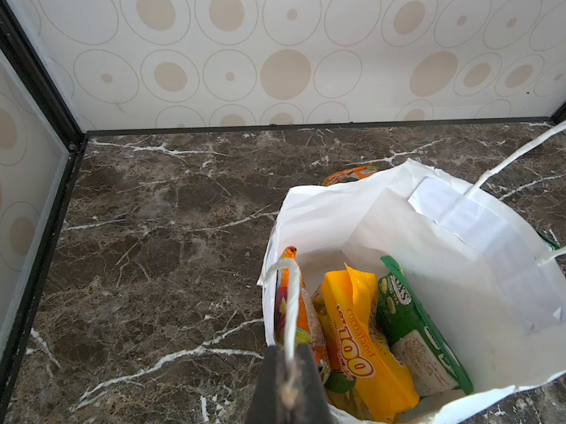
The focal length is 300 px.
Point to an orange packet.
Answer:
(300,321)

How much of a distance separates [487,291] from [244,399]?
30.5cm

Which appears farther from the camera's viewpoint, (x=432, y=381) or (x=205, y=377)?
(x=205, y=377)

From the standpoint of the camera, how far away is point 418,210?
0.282m

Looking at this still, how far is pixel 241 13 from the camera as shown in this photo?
1.596ft

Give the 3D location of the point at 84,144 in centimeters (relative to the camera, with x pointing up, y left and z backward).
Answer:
(12.6, 39.1, -58.6)

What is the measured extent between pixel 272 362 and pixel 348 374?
24.1 centimetres

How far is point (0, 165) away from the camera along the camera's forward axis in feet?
1.471

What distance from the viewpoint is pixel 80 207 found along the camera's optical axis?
0.508m

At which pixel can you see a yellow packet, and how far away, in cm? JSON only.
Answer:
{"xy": [363, 340], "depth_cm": 29.0}

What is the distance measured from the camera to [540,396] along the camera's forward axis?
42.1 cm

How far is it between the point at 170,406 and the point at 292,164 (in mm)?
411

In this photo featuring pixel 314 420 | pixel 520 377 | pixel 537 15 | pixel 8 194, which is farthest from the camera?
pixel 537 15

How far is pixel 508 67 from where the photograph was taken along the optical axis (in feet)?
2.131

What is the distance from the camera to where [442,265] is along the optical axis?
29.7 cm

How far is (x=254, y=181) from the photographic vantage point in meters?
0.567

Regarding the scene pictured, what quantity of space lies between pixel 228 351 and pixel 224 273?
0.104 m

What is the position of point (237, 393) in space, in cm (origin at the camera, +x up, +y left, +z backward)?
(-21.4, 5.8, -39.4)

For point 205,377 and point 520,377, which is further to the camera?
point 205,377
